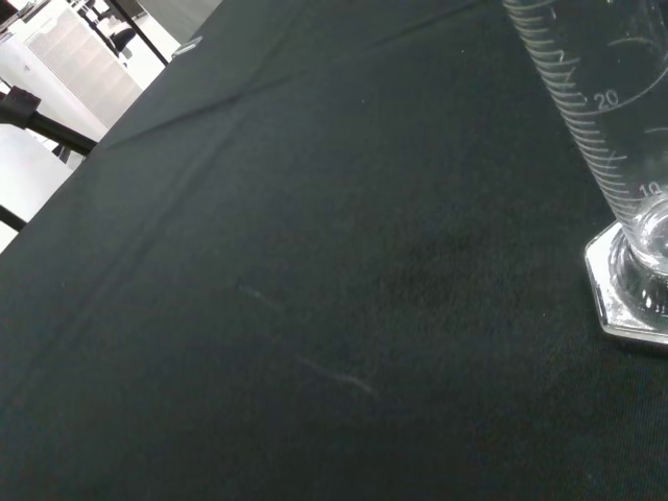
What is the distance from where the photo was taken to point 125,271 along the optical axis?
0.412 meters

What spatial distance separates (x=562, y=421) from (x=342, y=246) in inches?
5.53

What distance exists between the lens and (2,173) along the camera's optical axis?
7.923 feet

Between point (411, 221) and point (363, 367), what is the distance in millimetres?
76

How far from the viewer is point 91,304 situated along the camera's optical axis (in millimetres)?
408

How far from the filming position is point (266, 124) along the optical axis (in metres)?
0.453

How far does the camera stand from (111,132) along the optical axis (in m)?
0.684

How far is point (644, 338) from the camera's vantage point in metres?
0.179

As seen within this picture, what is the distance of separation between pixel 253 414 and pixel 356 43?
305 mm

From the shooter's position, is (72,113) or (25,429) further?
(72,113)

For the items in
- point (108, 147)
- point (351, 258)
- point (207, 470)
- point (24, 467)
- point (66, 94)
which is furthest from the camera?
point (66, 94)

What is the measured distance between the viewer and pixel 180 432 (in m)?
0.270

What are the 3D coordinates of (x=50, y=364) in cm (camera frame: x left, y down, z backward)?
(16.9, 6.7, -38.1)

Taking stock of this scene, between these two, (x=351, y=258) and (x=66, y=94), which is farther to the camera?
(x=66, y=94)

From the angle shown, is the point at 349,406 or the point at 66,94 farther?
the point at 66,94

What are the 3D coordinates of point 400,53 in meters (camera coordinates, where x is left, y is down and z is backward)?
(-0.040, -0.126, -0.408)

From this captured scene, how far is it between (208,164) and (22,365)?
180mm

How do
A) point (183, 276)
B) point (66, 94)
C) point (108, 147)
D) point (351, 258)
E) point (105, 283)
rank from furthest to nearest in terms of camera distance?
point (66, 94), point (108, 147), point (105, 283), point (183, 276), point (351, 258)

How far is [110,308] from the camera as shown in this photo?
389 mm

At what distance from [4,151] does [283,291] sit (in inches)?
100.28

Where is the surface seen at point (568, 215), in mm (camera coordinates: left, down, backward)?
(-83, -13, -231)

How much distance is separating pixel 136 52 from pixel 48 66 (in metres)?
0.704

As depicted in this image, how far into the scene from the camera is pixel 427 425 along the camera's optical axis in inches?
7.99
